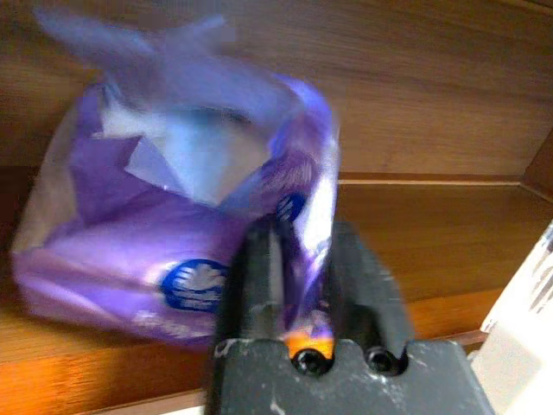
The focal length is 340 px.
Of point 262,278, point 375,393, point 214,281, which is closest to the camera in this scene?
point 375,393

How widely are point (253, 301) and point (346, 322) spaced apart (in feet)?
0.068

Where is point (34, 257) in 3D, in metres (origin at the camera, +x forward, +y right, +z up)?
(0.106, -0.077, -0.015)

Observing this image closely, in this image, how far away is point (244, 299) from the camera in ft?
0.236

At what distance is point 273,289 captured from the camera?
0.244 ft

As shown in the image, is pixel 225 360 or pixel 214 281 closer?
pixel 225 360

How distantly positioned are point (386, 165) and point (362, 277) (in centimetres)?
33.7

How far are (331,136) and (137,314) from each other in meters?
0.081

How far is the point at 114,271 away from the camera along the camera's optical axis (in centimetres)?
10.5

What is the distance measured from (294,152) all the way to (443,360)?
6.7 cm

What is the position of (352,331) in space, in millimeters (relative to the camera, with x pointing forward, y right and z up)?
(74, 16, -27)

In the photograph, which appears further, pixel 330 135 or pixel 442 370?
pixel 330 135

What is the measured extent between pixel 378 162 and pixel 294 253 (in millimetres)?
327

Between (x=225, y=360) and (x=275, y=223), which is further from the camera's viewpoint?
(x=275, y=223)

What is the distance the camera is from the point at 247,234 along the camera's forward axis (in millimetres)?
92

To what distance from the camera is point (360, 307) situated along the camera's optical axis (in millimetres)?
72

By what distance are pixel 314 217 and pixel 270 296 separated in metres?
0.022

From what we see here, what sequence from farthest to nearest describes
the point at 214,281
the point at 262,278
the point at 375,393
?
the point at 214,281 > the point at 262,278 > the point at 375,393

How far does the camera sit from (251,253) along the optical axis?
8.3cm

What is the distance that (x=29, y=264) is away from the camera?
108 mm

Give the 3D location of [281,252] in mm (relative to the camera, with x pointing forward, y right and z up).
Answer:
(86, 1, -11)

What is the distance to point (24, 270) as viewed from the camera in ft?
0.357

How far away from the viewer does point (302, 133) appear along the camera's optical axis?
0.104 m
